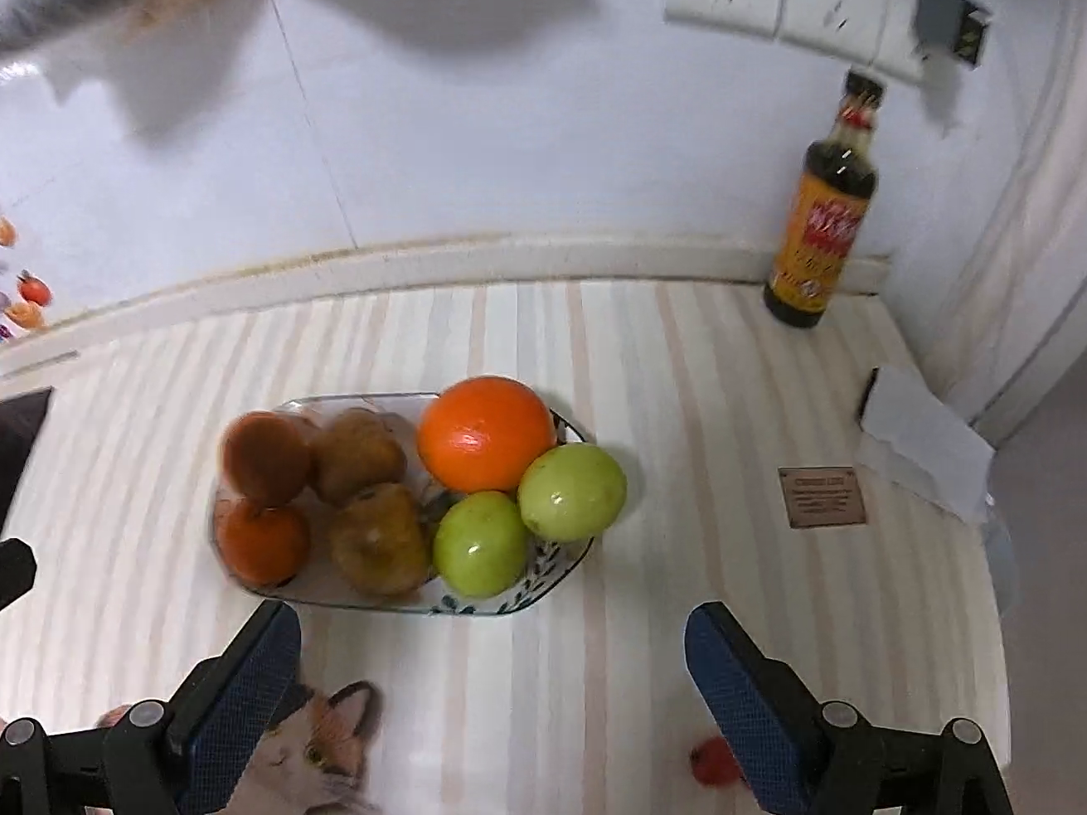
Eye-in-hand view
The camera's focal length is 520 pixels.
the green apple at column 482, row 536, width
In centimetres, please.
Roughly 5.1 centimetres
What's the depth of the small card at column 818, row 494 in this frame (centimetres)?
Roughly 32.6 centimetres
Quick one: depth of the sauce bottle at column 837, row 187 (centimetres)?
Roughly 27.5 centimetres
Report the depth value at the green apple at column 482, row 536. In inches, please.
Roughly 10.8 inches
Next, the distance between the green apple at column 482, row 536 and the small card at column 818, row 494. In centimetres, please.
Roughly 25.3 centimetres
